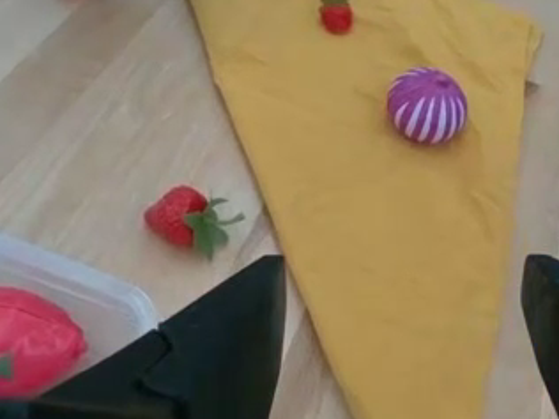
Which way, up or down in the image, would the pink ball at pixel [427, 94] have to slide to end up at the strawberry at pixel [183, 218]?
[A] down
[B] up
A
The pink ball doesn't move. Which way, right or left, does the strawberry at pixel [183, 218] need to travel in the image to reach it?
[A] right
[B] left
A
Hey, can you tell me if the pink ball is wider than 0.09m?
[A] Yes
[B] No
B
